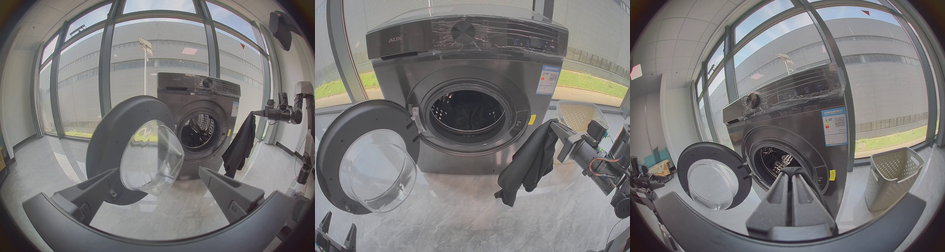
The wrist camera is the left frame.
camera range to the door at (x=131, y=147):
23.1cm
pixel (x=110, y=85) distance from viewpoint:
107.8cm
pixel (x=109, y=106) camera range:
113.1cm
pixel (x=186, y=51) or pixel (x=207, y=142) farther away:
pixel (x=186, y=51)
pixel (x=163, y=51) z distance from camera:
92.6cm
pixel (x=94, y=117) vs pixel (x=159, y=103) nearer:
pixel (x=159, y=103)
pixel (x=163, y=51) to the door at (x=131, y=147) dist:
128.6cm
